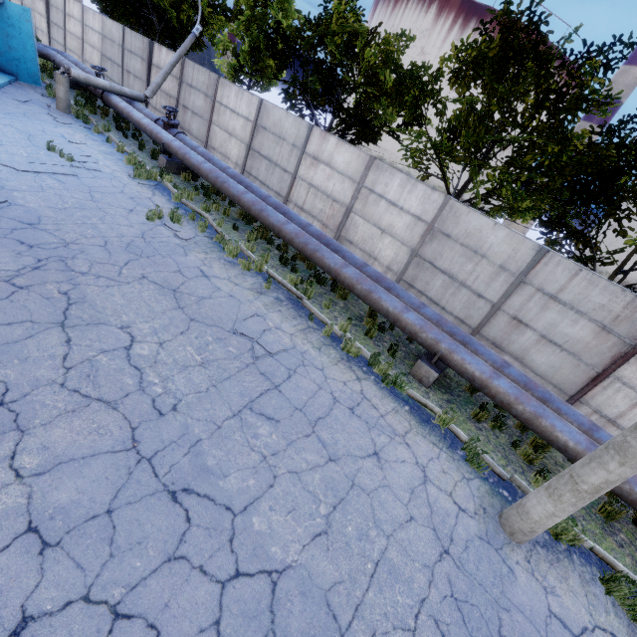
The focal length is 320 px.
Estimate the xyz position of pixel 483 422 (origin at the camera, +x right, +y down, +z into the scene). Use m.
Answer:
(3.88, 2.45, 7.51)

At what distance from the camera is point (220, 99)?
1405cm

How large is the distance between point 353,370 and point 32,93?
18.7m

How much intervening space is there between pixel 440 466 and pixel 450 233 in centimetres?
651

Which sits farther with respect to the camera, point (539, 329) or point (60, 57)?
point (60, 57)

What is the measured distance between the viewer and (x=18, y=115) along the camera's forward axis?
1127 centimetres

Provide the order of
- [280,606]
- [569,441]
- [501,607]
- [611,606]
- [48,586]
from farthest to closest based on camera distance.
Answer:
1. [569,441]
2. [611,606]
3. [501,607]
4. [280,606]
5. [48,586]

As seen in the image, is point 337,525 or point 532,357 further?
point 532,357

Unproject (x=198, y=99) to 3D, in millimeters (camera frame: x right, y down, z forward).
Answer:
(-5634, -10309, 14961)

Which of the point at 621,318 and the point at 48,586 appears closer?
the point at 48,586

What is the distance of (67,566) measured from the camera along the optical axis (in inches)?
117

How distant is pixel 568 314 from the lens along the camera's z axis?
808 cm

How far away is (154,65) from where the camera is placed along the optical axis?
53.9 ft

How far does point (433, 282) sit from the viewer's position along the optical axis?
10.0 m

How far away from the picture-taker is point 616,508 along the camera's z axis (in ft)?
22.7

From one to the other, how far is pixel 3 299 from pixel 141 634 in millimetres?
5098

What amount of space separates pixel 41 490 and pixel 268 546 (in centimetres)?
251

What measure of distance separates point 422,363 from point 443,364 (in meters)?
0.67

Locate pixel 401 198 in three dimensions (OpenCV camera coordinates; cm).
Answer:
(265, -382, 1016)

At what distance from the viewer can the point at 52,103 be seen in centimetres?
1398

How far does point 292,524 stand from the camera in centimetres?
405

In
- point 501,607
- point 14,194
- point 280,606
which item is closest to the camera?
point 280,606

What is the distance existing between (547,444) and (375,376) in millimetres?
4068
